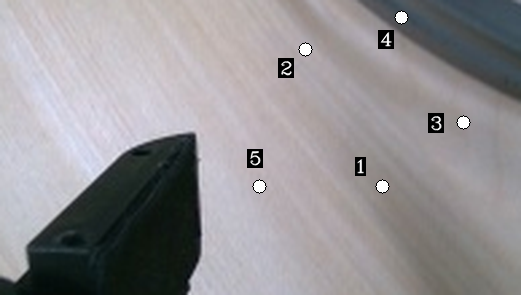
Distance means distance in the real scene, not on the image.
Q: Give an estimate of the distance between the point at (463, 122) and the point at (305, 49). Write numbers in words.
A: two inches
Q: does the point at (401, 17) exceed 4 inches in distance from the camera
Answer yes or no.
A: yes
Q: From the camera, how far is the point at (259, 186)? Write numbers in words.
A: seven inches
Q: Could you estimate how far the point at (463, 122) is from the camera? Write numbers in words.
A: six inches
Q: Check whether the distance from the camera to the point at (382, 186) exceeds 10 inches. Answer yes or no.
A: no
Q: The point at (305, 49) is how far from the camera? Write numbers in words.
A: seven inches
